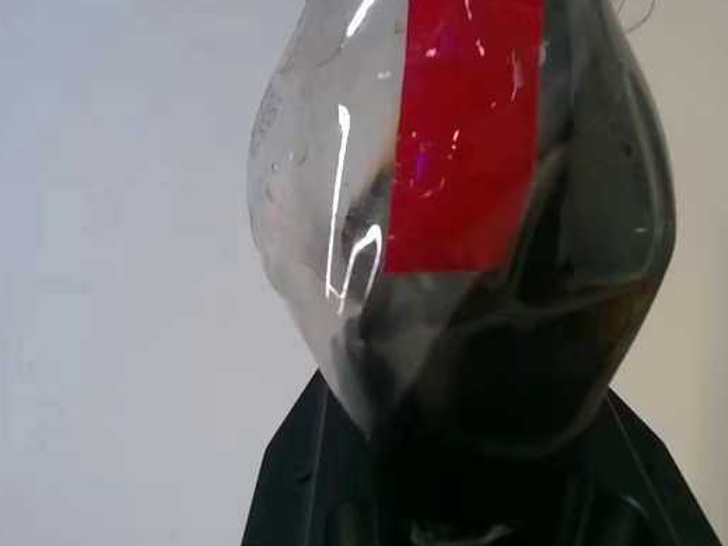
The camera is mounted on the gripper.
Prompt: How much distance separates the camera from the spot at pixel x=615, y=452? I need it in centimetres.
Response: ~6.7 centimetres

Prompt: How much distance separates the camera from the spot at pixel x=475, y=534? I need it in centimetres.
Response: ~6.7 centimetres

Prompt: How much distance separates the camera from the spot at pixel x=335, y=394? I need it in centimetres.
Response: ~7.0 centimetres

